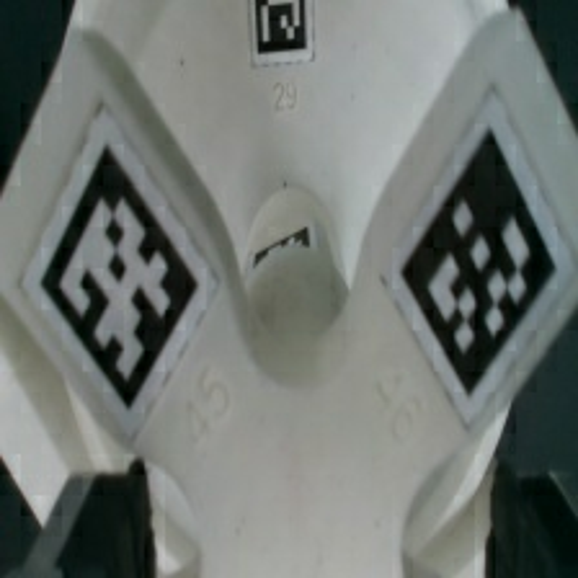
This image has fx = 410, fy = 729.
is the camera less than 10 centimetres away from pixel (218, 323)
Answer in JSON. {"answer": true}
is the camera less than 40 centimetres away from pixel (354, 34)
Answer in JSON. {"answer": true}
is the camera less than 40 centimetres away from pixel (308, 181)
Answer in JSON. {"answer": true}
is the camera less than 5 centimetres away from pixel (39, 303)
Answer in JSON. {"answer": false}
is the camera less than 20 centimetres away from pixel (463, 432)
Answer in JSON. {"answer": true}
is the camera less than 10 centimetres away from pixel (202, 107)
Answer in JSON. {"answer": false}
